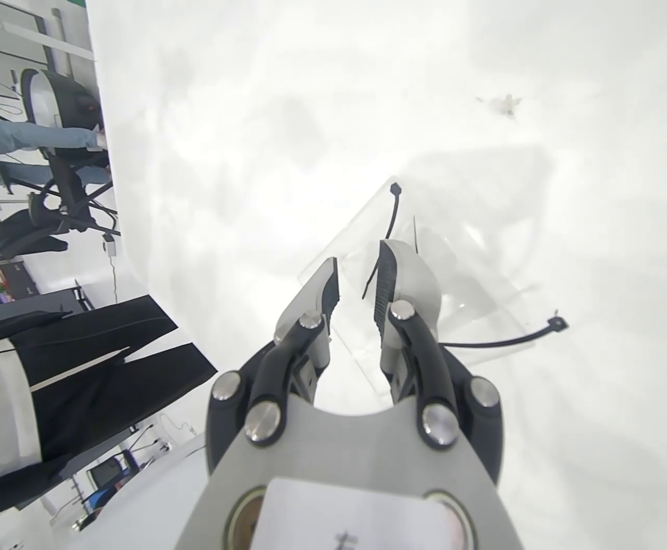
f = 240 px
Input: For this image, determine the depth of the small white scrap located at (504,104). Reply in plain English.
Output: In camera coordinates, the small white scrap located at (504,104) has a depth of 4.5 in.
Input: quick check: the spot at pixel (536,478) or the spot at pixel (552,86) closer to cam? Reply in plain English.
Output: Comparing the spot at pixel (536,478) and the spot at pixel (552,86), the smaller distance from the camera belongs to the spot at pixel (552,86).
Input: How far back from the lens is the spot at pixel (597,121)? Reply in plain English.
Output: The spot at pixel (597,121) has a depth from the camera of 3.9 in.
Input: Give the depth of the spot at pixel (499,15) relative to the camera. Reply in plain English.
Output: The spot at pixel (499,15) appears at a camera distance of 4.2 in.
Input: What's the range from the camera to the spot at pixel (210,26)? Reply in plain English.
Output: The spot at pixel (210,26) sits 7.8 in from the camera.
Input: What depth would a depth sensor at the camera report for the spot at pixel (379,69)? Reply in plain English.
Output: From the lens, the spot at pixel (379,69) is about 5.5 in away.
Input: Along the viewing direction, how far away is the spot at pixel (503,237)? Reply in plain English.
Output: The spot at pixel (503,237) appears at a camera distance of 5.0 in.
